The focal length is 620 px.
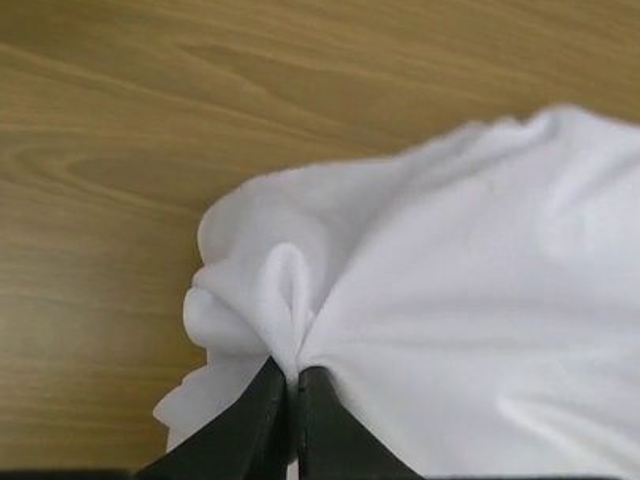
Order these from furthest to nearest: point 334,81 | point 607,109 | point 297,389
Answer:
point 607,109, point 334,81, point 297,389

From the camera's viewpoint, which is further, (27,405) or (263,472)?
(27,405)

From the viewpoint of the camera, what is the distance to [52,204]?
0.974 feet

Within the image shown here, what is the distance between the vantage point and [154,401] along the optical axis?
0.295 m

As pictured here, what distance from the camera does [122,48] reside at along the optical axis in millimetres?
324

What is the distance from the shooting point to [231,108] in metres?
0.339

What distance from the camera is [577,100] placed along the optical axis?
0.433 m

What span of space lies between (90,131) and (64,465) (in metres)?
0.160

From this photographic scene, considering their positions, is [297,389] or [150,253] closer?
[297,389]

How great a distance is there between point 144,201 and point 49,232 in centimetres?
4.7

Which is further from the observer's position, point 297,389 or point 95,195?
point 95,195

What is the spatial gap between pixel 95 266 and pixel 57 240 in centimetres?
2.1

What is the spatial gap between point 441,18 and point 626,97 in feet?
0.512

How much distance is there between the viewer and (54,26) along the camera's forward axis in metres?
0.314

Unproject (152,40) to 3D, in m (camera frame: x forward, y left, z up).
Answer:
(0.331, 0.087, 0.104)

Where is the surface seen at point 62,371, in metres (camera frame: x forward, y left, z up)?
(0.284, 0.120, -0.062)

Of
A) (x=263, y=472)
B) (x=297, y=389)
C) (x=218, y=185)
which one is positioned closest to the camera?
(x=263, y=472)

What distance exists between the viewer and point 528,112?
41.6 cm

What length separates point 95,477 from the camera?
0.032 meters

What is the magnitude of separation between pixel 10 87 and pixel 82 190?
5.9cm

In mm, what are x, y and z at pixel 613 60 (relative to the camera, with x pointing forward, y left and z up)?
(454, -212, 129)

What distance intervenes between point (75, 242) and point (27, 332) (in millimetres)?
47

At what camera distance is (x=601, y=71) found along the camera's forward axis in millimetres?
448
